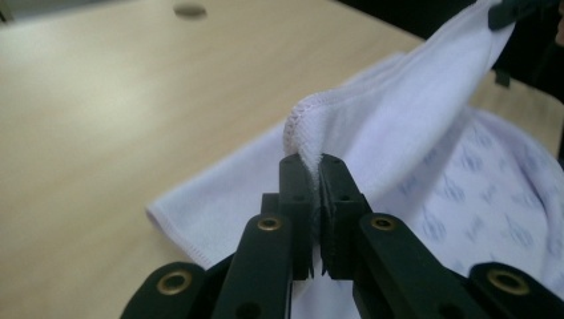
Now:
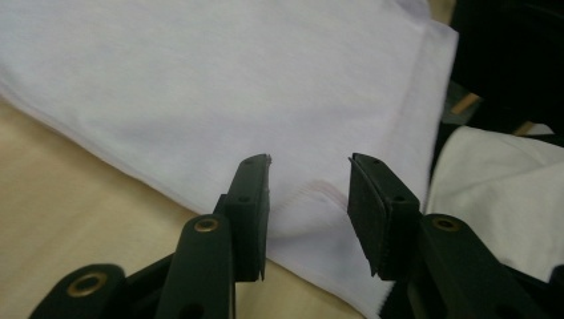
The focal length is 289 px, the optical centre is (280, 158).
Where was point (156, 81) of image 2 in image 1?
hidden
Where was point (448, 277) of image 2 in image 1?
on the gripper
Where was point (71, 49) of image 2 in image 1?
[212, 189]
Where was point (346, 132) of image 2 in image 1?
hidden
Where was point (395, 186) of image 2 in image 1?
on the gripper
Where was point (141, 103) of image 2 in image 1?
hidden
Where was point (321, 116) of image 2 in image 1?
hidden
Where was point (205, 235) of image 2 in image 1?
on the gripper
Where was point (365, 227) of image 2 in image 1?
on the gripper
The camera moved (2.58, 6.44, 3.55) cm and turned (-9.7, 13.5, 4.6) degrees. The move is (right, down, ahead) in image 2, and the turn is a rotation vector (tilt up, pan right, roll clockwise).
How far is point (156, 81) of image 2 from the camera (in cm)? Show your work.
In image 1: hidden, so can't triangulate
Depth by eye: about 19.1 cm
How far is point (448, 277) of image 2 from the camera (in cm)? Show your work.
In image 1: it moves with the camera, so can't triangulate
Depth by eye: about 5.4 cm
